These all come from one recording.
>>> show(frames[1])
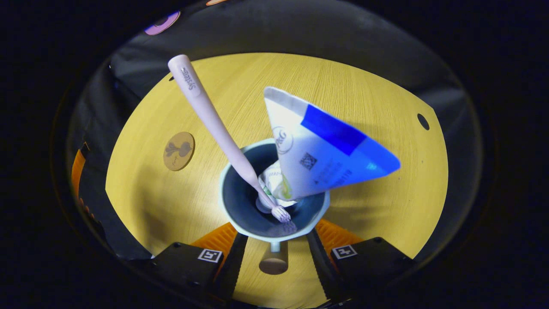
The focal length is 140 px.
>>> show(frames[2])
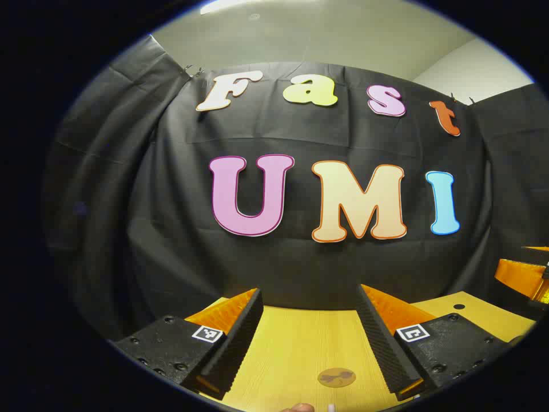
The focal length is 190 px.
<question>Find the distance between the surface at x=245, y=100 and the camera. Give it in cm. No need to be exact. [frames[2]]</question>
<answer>74</answer>
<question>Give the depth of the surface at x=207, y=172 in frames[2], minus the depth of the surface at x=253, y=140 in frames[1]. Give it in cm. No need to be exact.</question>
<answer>56</answer>
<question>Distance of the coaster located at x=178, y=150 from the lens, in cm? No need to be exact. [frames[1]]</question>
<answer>21</answer>
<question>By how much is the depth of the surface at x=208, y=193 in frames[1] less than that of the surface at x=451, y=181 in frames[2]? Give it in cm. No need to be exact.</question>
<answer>38</answer>
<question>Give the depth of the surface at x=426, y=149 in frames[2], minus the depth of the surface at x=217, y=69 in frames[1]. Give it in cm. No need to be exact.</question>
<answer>30</answer>
